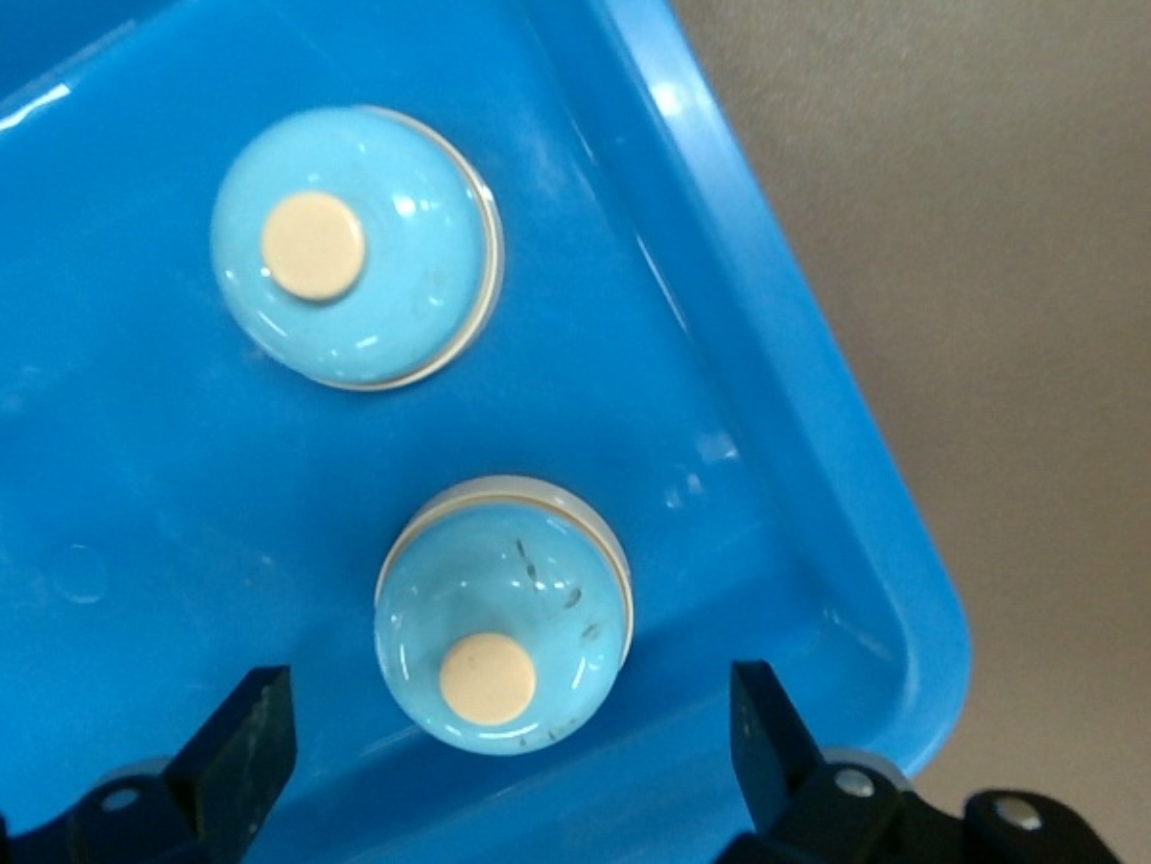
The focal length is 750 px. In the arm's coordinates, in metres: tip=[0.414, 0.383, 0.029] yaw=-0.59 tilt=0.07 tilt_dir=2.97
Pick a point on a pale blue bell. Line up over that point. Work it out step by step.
Pale blue bell: at (503, 611)
Spot straight below the gripper: (511, 676)
Error right in the picture ≈ -0.001 m
Error up in the picture ≈ 0.017 m
Picture right, in the arm's axes = (cos(yaw), sin(yaw)) = (cos(-0.59), sin(-0.59)) = (0.831, -0.556)
Picture up, in the arm's axes = (-sin(yaw), cos(yaw)) = (0.556, 0.831)
Move = error right × picture right + error up × picture up = -0.001 × (0.831, -0.556) + 0.017 × (0.556, 0.831) = (0.009, 0.015) m
Goal = tip + move = (0.414, 0.383) + (0.009, 0.015) = (0.423, 0.398) m
Length of the move = √(0.009² + 0.015²) = 0.017 m
Lined up before the move (within 0.02 m)? 0.017 < 0.02, so yes
